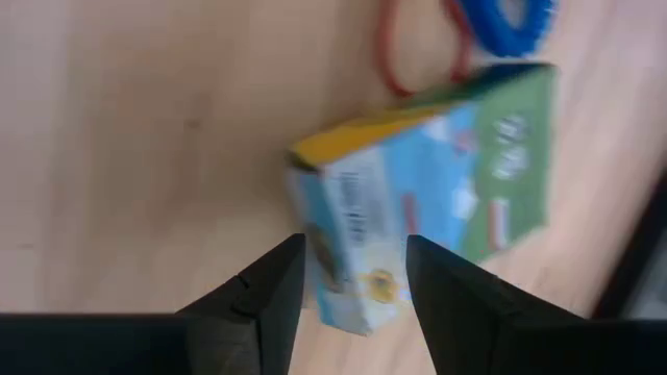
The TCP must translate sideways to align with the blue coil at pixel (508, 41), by 61 mm right.
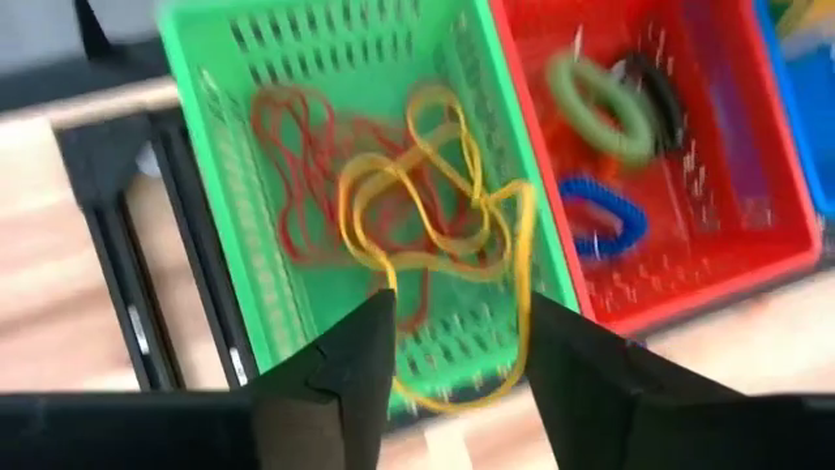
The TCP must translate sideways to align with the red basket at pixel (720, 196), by 137 mm right.
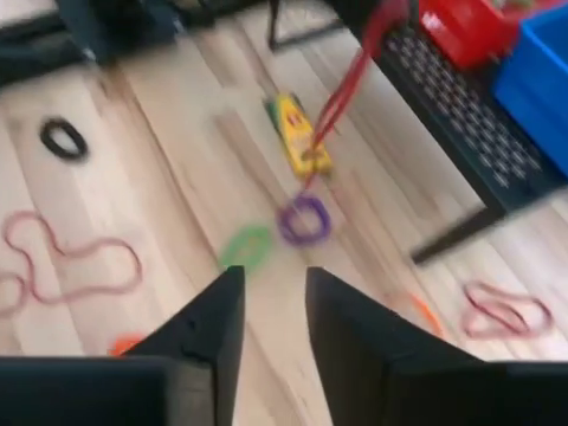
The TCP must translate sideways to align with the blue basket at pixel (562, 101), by 183 mm right.
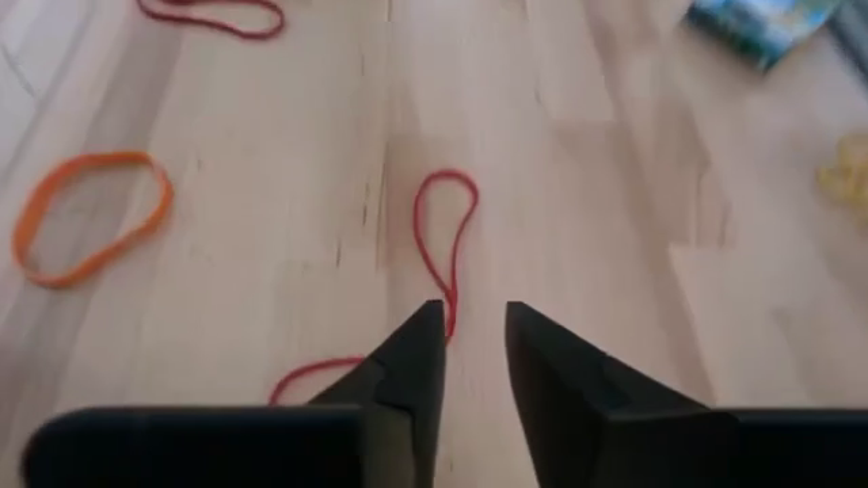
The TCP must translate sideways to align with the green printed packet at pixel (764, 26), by 201 mm right.
